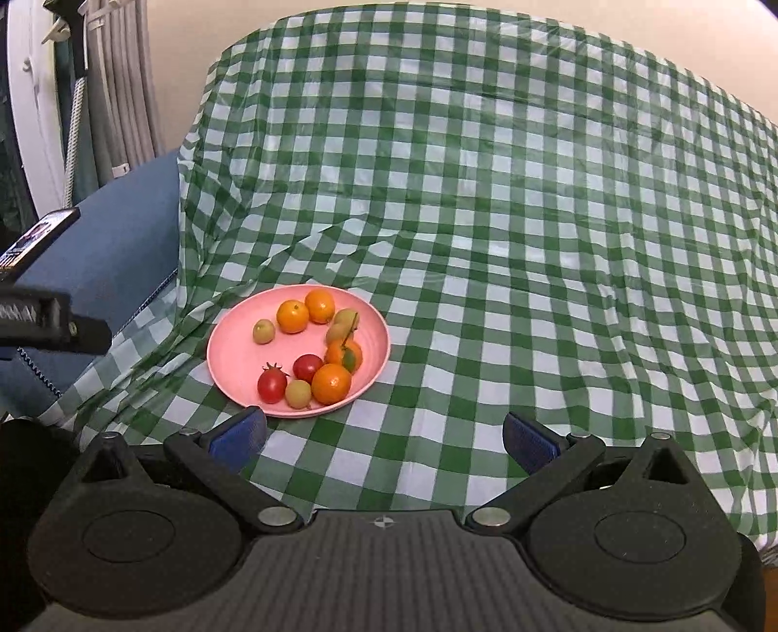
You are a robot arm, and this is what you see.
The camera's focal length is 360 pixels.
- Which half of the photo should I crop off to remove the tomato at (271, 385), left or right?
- left
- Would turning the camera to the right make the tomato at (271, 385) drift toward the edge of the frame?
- yes
